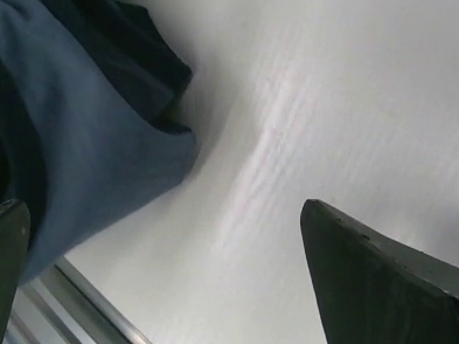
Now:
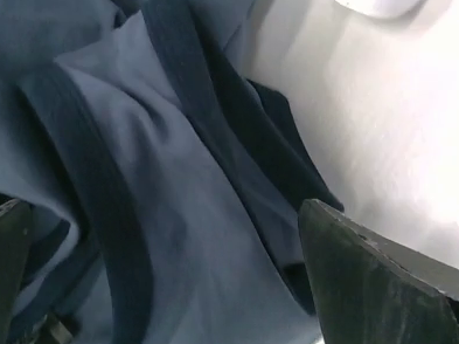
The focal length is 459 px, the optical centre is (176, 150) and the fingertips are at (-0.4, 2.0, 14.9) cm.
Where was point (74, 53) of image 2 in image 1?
out of view
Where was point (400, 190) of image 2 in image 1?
[225, 52]
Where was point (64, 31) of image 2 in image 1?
out of view
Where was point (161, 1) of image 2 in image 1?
out of view
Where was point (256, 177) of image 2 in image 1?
[116, 54]
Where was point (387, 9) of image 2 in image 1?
out of view
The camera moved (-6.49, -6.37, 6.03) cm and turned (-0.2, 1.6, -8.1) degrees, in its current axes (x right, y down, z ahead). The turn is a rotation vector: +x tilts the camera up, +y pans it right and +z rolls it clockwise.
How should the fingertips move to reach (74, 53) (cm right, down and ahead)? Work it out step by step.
In image 1: out of view, so can't triangulate
Estimated depth ≈ 18.3 cm
Right of the camera = (x - centre x) * depth / focal length = (74 - 176) * 18.3 / 459 = -4.1 cm
Down from the camera = (y - centre y) * depth / focal length = (53 - 150) * 18.3 / 459 = -3.9 cm
Offset = (right, down, depth) - fingertips = (-4.1, -3.9, 18.3) - (-0.4, 2.0, 14.9) = (-3.7, -5.9, 3.4) cm
If I closed now, would that point be between the fingertips? no
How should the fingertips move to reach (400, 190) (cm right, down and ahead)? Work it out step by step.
In image 1: (225, 52)
Lens distortion: small
Corrected for the turn = (225, 52) rotated by (0.2, -1.6, 8.1) degrees = (226, 58)
Shift in x = 226 - 400 = -174 px
Pixels from centre = 226 - 176 = 50 px
Depth = (focal length * move right - pixels from centre * move ahead) / shift = (459 * (-6.49) - 50 * 6.03) / (-174) = (-2978.91 - 301.5) / (-174) = -3280.41 / (-174) = 18.9 cm
Right of the camera = (x - centre x) * depth / focal length = (400 - 176) * 18.9 / 459 = 9.2 cm
Down from the camera = (y - centre y) * depth / focal length = (190 - 150) * 18.9 / 459 = 1.6 cm
Offset = (right, down, depth) - fingertips = (9.2, 1.6, 18.9) - (-0.4, 2.0, 14.9) = (9.6, -0.4, 4.0) cm
If I closed now, would that point be between the fingertips? no
